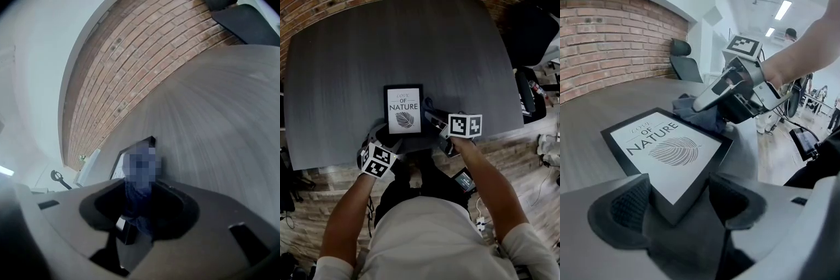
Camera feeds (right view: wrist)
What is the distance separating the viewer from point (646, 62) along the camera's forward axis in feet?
2.002

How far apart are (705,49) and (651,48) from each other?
84.8 centimetres

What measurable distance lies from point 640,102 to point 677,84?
331 millimetres

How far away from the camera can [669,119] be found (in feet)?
0.721

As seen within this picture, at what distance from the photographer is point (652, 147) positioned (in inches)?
5.97

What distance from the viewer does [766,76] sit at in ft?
0.497

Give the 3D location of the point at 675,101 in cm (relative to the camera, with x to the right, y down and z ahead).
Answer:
(-5.0, -7.9, 19.5)

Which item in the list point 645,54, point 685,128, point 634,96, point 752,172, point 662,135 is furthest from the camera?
point 645,54

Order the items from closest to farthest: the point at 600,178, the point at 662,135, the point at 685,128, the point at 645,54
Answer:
1. the point at 600,178
2. the point at 662,135
3. the point at 685,128
4. the point at 645,54

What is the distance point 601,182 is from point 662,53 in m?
1.100

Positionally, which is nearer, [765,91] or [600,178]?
[600,178]

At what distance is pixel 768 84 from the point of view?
158 mm

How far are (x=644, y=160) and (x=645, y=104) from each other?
220 mm

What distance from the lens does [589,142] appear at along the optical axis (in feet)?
0.420

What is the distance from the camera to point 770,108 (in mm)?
159

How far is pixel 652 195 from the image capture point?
0.340 feet

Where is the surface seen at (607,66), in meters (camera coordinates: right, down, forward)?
(-0.555, -0.446, 0.359)

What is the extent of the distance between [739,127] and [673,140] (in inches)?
6.34

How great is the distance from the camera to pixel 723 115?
212mm

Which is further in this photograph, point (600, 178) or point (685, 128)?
point (685, 128)

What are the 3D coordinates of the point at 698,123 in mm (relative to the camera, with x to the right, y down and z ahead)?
(-2, -31, 195)

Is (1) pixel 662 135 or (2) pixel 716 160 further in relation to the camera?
(1) pixel 662 135

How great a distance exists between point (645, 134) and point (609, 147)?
69mm
